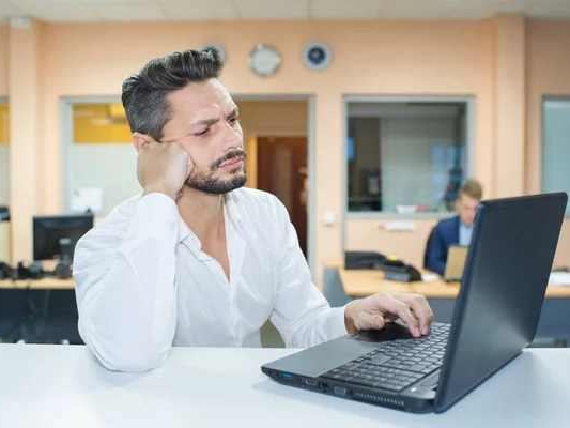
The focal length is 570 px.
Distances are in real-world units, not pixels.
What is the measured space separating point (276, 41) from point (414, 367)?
16.6 feet

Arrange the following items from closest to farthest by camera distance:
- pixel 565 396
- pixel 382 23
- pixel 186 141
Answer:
pixel 565 396
pixel 186 141
pixel 382 23

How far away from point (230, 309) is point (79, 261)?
410 millimetres

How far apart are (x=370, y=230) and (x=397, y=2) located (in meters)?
2.11

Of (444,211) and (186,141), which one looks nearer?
(186,141)

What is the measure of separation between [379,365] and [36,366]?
534mm

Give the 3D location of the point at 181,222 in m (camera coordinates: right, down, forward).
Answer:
(-0.28, 0.02, 1.53)

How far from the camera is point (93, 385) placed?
2.73 feet

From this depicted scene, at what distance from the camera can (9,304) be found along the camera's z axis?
374 centimetres

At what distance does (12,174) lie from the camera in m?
5.61

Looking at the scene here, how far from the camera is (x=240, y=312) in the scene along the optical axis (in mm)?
1542

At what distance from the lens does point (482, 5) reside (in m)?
5.11

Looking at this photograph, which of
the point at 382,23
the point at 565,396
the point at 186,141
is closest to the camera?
the point at 565,396

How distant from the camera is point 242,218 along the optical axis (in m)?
1.67

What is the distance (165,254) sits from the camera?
114cm

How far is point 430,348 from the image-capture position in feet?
3.13

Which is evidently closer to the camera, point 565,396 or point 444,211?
point 565,396

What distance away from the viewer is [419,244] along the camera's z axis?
5.63 meters

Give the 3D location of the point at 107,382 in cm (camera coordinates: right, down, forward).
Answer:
(-26, 25, 85)

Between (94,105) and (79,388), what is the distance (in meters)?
5.47

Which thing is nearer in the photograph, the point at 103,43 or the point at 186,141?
the point at 186,141

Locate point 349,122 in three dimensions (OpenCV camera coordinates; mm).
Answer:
(639, -910, 5711)

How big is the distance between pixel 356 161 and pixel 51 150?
3059 mm
